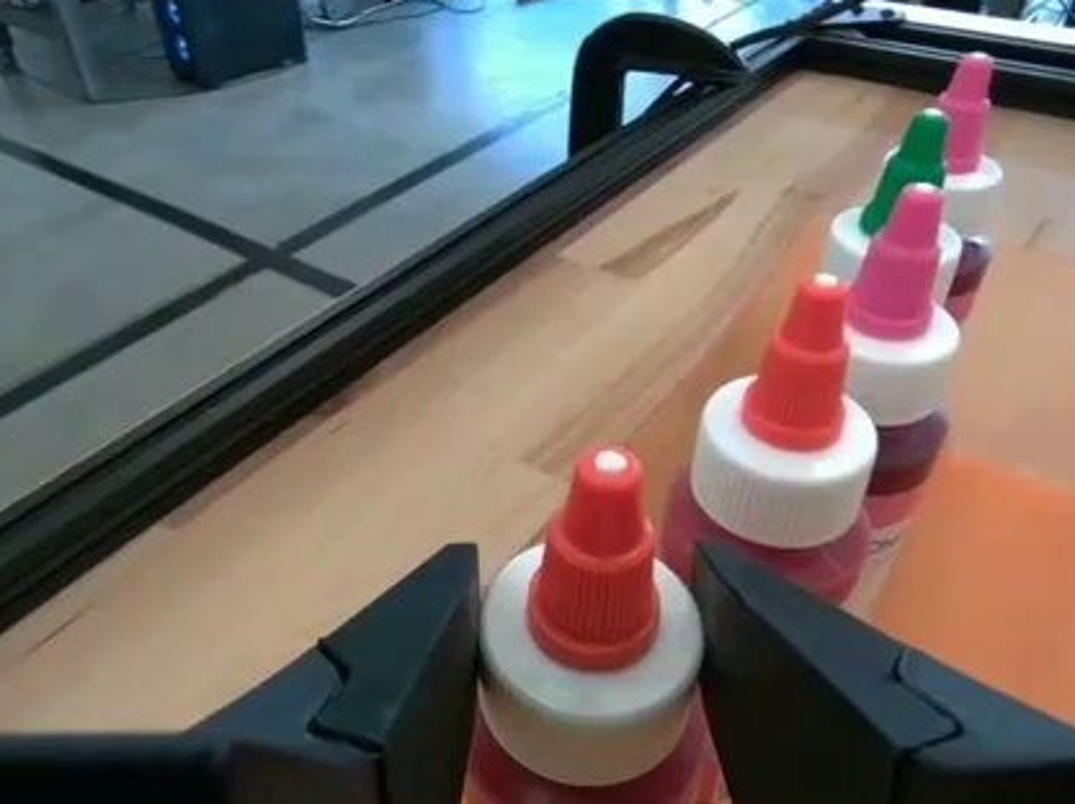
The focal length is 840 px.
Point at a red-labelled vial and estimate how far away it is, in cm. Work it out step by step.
Location: (772, 485)
Edge pixels: (702, 416), (875, 445)
Apparent size = √((875 - 702)² + (445 - 416)²) = 175 px
Real size ≈ 2.6 cm
Depth = focal length · real size / apparent size = 840 · 2.6 / 175 = 12.5 cm
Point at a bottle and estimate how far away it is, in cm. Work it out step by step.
Location: (589, 743)
Edge pixels: (484, 666), (695, 673)
Apparent size = √((695 - 484)² + (673 - 666)²) = 211 px
Real size ≈ 2.4 cm
Depth = focal length · real size / apparent size = 840 · 2.4 / 211 = 9.6 cm
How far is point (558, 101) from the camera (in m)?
2.739
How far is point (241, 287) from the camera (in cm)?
191.0
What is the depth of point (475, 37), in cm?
326.7
